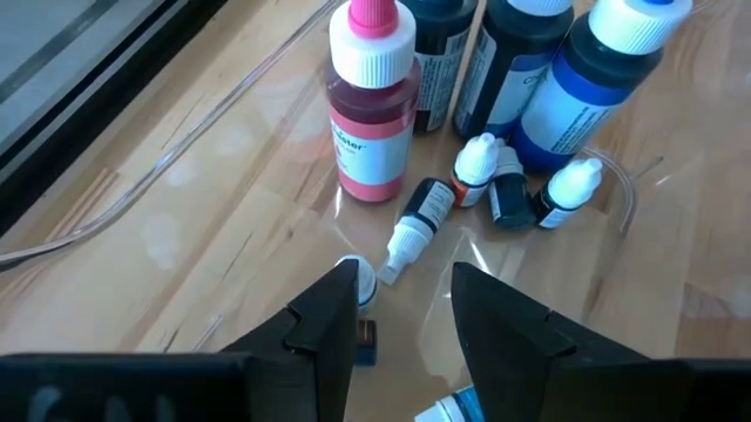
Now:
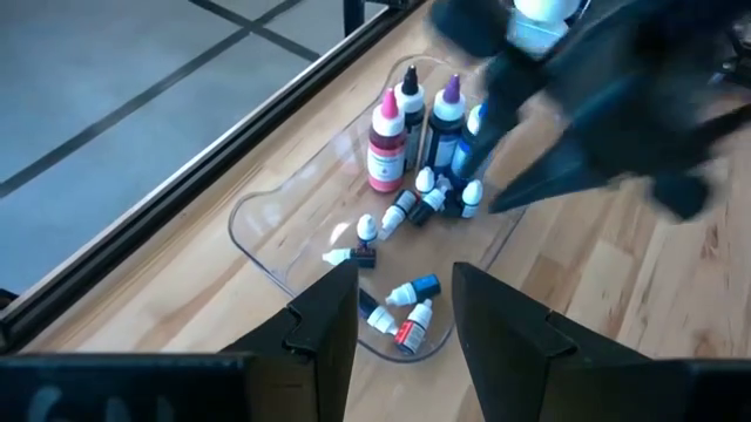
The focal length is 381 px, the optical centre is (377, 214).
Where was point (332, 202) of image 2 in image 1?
[266, 233]
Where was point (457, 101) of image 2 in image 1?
out of view
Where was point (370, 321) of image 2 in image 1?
out of view
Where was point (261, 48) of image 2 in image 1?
out of view
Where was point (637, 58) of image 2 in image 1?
moved
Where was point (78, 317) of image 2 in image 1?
out of view
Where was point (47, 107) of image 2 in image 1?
out of view
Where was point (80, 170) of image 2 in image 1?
out of view
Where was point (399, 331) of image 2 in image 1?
out of view
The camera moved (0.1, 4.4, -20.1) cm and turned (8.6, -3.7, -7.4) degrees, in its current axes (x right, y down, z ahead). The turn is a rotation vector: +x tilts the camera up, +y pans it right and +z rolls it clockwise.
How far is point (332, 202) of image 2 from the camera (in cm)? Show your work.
In image 1: (266, 233)
Lens distortion: small
With the camera's turn undone = (266, 233) rotated by (-8.6, 3.7, 7.4) degrees = (285, 277)
Disparity in y = 277 - 202 = 75 px
Pixels from centre = 277 - 214 = 63 px
Depth = (focal length · move down - pixels from centre · move ahead) / disparity = (381 · 4.4 - 63 · (-20.1)) / 75 = (1676.4 - (-1266.3)) / 75 = 2942.7 / 75 = 39.2 cm
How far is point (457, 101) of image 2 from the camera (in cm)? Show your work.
In image 1: out of view, so can't triangulate
Depth by eye ≈ 33.4 cm
